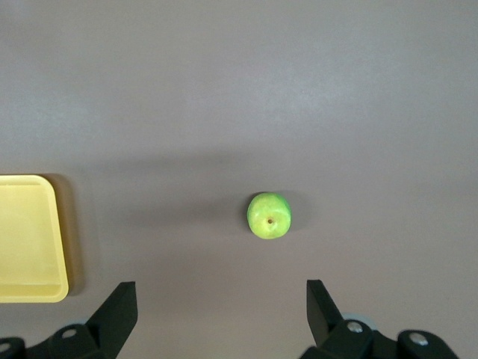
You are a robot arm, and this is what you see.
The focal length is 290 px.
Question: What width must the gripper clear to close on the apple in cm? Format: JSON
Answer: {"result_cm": 7.6}

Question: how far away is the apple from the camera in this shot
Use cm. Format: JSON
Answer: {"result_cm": 49.4}

